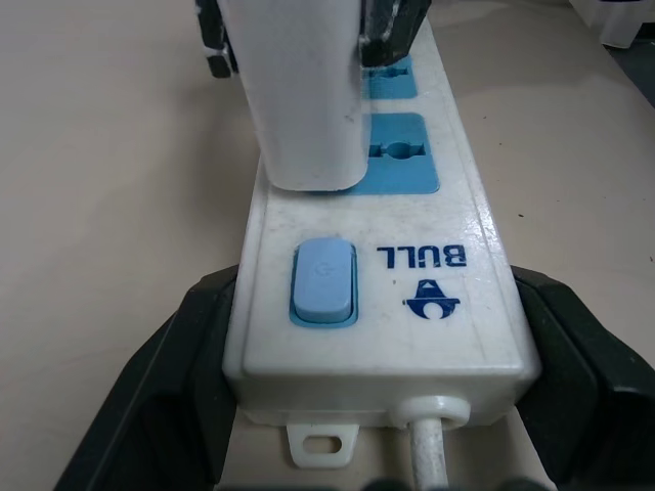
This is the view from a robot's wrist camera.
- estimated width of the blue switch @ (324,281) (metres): 0.011
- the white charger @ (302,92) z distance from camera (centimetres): 7.0
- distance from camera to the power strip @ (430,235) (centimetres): 8.7
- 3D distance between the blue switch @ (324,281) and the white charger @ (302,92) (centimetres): 3.5
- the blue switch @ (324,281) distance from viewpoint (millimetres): 77
